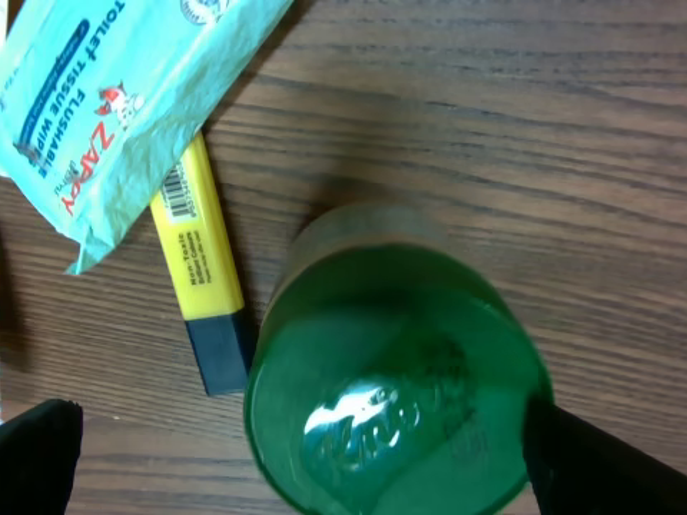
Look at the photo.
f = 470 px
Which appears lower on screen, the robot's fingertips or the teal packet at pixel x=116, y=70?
the robot's fingertips
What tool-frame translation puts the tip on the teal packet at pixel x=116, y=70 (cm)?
left by 5.6 cm, then up by 6.4 cm, then forward by 7.5 cm
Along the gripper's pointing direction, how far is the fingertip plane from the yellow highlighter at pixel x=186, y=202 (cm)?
8.5 cm
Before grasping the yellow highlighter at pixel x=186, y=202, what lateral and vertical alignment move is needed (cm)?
left by 4.2 cm, then up by 2.0 cm
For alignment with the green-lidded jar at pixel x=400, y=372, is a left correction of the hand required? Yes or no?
no
